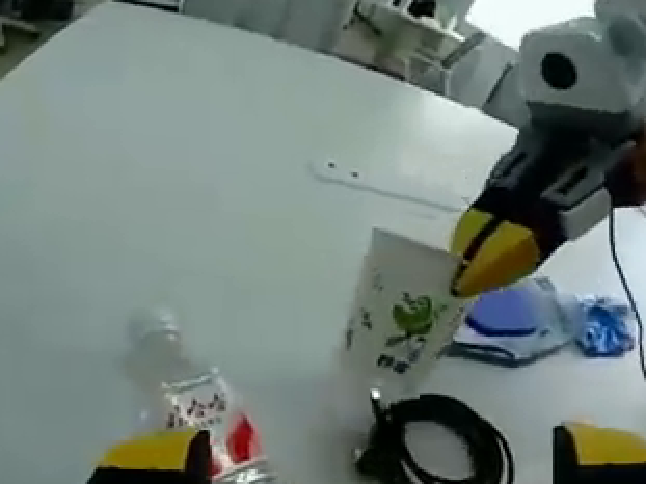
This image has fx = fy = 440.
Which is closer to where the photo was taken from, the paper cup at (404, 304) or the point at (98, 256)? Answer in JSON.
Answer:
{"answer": "paper cup at (404, 304)"}
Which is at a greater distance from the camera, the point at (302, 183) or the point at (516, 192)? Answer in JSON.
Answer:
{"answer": "point at (302, 183)"}
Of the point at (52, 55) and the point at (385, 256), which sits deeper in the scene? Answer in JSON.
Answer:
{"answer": "point at (52, 55)"}
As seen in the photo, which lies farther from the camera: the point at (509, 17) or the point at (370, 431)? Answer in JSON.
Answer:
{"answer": "point at (509, 17)"}
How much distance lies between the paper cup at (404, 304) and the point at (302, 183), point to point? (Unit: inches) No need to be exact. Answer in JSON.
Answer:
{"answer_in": 12}
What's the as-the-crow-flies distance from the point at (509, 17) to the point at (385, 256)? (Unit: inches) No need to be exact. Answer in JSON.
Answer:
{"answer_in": 174}
